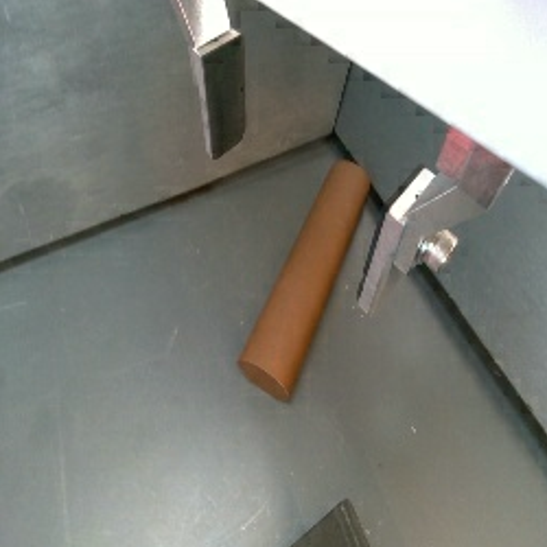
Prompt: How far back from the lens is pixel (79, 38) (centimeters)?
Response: 24.2 cm

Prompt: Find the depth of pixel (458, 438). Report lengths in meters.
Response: 0.197 m

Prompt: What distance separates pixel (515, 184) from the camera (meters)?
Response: 0.215 m

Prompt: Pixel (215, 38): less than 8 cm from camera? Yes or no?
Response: no

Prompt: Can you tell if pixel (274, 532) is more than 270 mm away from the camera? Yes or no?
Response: no

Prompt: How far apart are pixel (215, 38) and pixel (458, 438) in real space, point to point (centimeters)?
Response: 20.0 cm

